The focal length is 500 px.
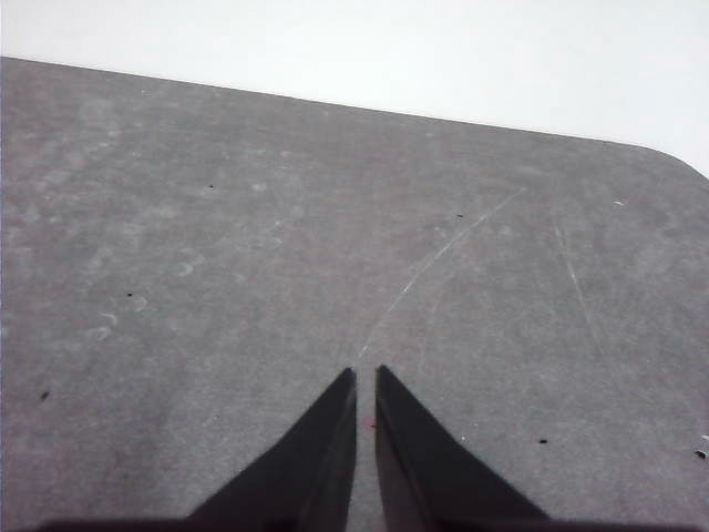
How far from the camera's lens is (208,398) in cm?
25.3

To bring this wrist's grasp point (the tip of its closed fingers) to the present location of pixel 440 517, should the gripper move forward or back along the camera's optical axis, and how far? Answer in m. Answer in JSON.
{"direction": "back", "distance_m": 0.057}

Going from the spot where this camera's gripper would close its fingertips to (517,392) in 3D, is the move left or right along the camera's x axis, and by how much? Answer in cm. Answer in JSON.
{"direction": "right", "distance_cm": 8.9}

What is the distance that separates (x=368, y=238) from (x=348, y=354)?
0.14 meters

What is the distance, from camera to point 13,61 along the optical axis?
62.8 centimetres

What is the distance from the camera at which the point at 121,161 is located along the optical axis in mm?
450

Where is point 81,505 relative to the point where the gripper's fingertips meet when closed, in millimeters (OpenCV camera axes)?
(-114, 67, 77)

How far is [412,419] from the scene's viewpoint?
9.4 centimetres

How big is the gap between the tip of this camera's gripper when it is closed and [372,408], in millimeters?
149

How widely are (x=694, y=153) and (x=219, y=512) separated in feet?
2.86

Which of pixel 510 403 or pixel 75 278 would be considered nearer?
pixel 510 403

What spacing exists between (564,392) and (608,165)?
1.520ft

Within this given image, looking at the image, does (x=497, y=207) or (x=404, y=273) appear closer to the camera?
(x=404, y=273)

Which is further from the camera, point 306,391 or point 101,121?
point 101,121

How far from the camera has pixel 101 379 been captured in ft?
0.83

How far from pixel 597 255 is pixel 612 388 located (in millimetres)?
174

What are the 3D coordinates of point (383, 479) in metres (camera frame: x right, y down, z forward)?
(0.004, 0.046, 0.108)

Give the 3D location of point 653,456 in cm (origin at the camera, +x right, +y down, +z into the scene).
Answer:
(15.6, 10.3, 26.9)

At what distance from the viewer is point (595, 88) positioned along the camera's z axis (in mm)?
686

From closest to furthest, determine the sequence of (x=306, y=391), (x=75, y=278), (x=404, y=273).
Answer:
(x=306, y=391)
(x=75, y=278)
(x=404, y=273)

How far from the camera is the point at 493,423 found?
0.883 feet

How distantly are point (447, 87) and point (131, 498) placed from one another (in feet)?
2.04

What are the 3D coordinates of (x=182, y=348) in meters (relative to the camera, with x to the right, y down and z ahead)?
(-0.101, 0.047, 0.278)

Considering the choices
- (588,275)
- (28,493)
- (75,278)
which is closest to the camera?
(28,493)

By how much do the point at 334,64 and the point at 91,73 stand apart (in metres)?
0.31

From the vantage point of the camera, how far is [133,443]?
22.6cm

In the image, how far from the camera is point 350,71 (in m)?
0.67
